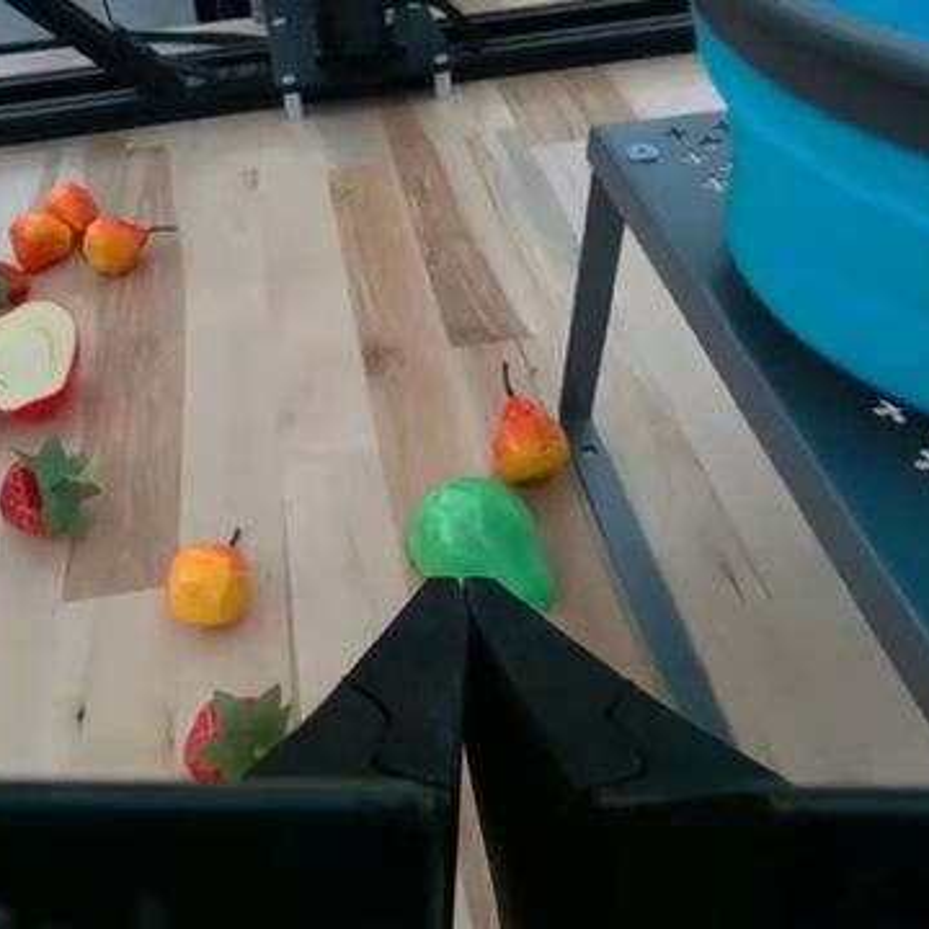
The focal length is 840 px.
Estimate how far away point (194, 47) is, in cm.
66.6
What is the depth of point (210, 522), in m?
0.350
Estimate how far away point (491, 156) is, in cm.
53.9
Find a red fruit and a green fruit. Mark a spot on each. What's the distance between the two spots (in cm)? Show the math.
Red fruit: at (47, 489), depth ≈ 32.8 cm
Green fruit: at (476, 540), depth ≈ 31.2 cm
Gap across the image ≈ 16.7 cm
Depth gap = 32.8 - 31.2 = 1.6 cm
Distance = sqrt(gap across the image^2 + depth gap^2) = sqrt(16.7^2 + 1.6^2) = 16.8 cm
